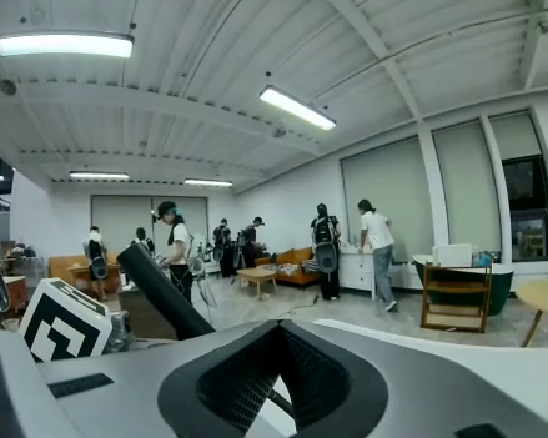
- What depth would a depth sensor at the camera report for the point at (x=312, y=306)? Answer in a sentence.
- The point at (x=312, y=306) has a depth from the camera of 2.58 m.
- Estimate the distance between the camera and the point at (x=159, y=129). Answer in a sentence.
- The point at (x=159, y=129) sits 2.56 m from the camera.
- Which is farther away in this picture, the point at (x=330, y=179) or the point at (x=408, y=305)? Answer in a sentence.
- Seen from the camera, of the point at (x=330, y=179) and the point at (x=408, y=305) the further one is the point at (x=330, y=179).
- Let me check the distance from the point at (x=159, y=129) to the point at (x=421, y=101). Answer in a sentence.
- The point at (x=159, y=129) and the point at (x=421, y=101) are 3.92 m apart.
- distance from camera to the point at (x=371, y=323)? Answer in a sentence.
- In camera coordinates, the point at (x=371, y=323) has a depth of 1.83 m.
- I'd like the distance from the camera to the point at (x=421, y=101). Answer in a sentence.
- The point at (x=421, y=101) appears at a camera distance of 2.06 m.
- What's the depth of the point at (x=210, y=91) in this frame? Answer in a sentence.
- The camera depth at the point at (x=210, y=91) is 1.98 m.
